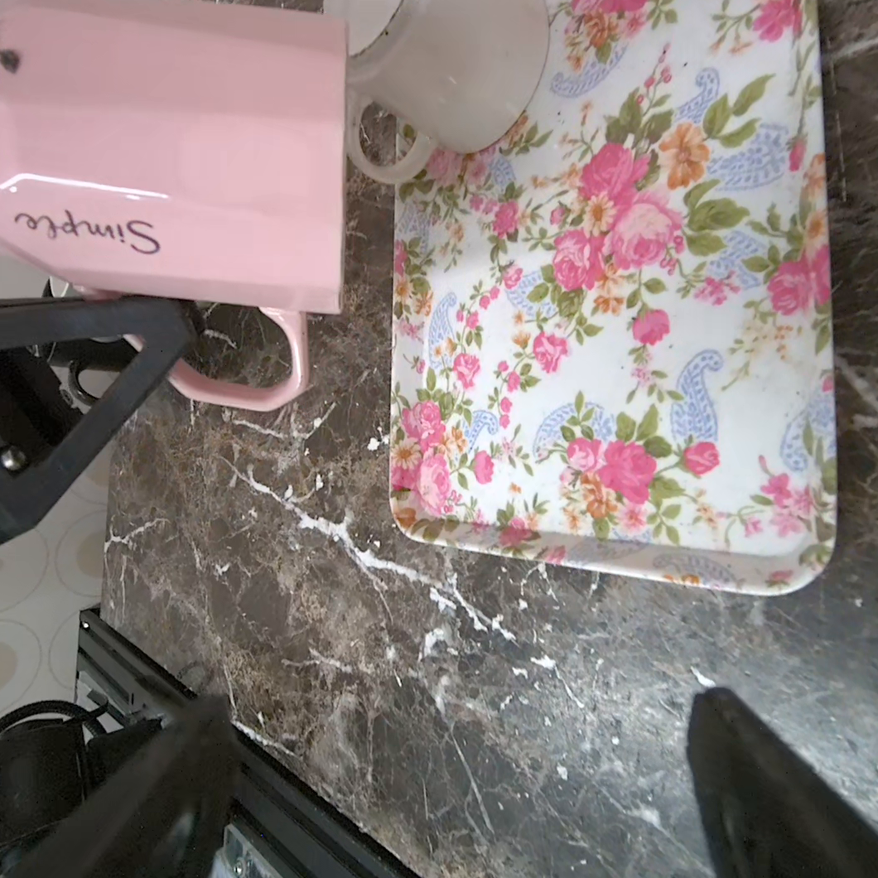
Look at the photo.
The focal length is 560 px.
If a right-to-left scan line sweeps across the photo, does it pass the gripper after or before the pink mug near [126, 130]?
before
If my eyes are on the white mug near [446, 12] and I'm where the camera is, should I glance right or left to spot the pink mug near [126, 130]?
left
Is the floral tray near [617, 389] closest to the right or left edge of the photo?
right
Moving at the same steady speed straight from the camera, which could the gripper reach first, the pink mug near [126, 130] or the white mug near [446, 12]?
the pink mug
Starting at the camera, which would the arm touch after the longer straight move, the white mug near [446, 12] or the pink mug near [126, 130]?
the white mug
